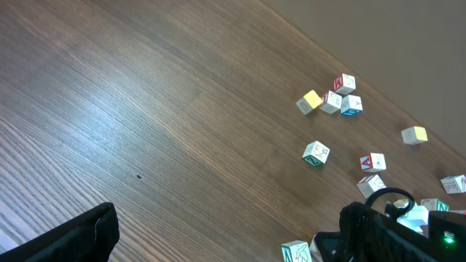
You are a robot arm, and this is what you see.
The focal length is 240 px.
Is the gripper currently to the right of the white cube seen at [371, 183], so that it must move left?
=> no
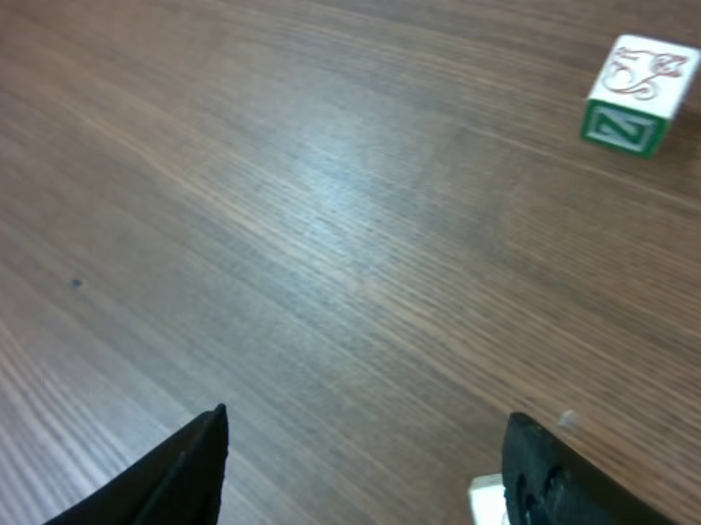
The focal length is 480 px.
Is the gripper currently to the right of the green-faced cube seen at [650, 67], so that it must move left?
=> no
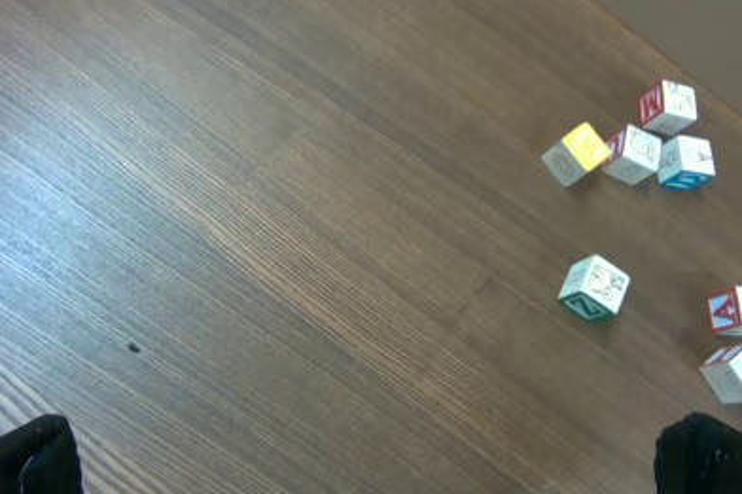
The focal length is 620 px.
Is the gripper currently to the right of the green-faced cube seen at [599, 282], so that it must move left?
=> no
